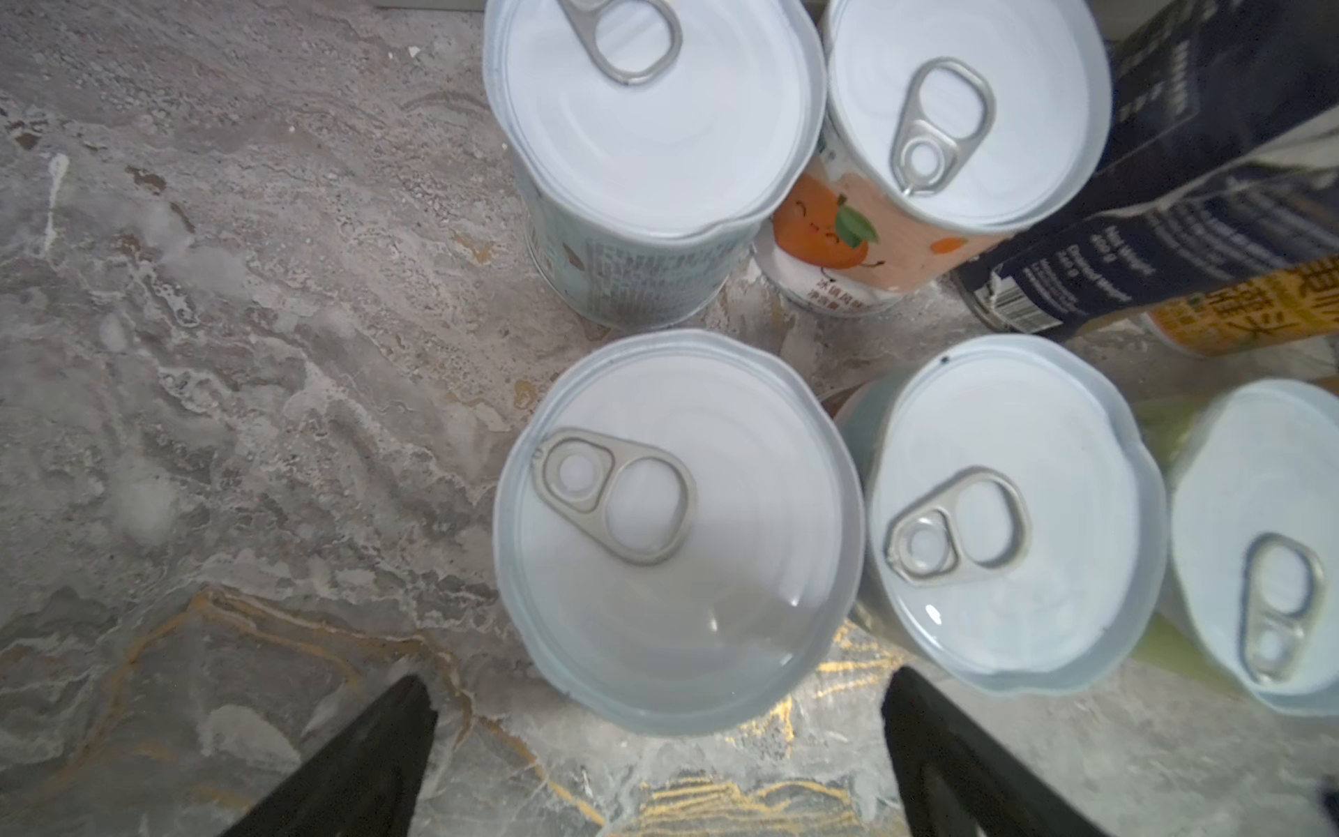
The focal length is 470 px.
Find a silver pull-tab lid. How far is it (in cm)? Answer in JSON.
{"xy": [923, 144], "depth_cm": 11.1}
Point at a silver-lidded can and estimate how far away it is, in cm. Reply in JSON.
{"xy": [681, 510], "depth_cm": 9.2}
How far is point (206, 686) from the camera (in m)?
0.13
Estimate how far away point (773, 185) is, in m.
0.10
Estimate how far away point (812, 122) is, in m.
0.11
